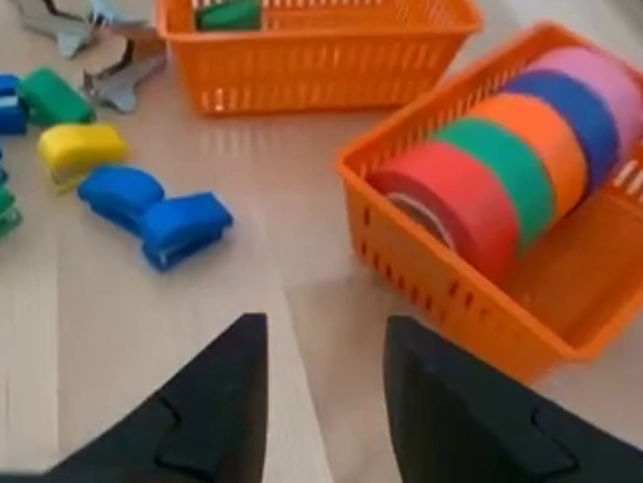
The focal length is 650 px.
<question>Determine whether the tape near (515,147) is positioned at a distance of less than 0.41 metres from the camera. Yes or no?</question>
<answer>Yes.</answer>
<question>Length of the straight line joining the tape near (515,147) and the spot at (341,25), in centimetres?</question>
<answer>18 centimetres.</answer>
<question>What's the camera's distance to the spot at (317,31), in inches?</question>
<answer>12 inches.</answer>
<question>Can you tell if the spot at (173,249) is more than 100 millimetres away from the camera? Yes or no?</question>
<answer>Yes.</answer>
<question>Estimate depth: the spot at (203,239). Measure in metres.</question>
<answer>0.28 metres.</answer>
